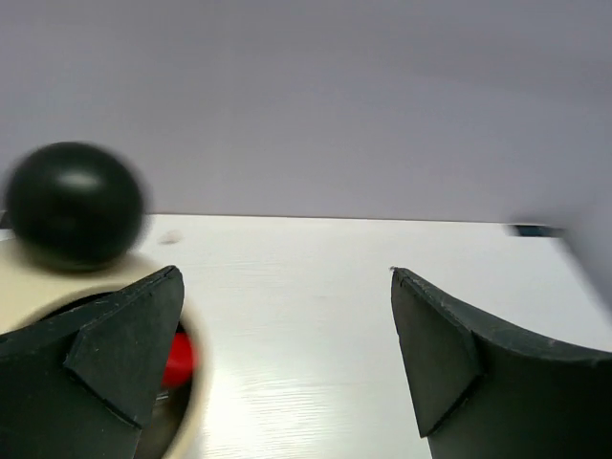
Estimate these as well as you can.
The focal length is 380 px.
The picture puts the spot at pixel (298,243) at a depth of 67.7 centimetres.
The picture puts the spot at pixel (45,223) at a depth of 18.0 centimetres.
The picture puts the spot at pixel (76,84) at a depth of 44.2 centimetres.
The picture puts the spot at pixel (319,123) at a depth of 55.2 centimetres.
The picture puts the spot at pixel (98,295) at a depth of 20.7 centimetres.
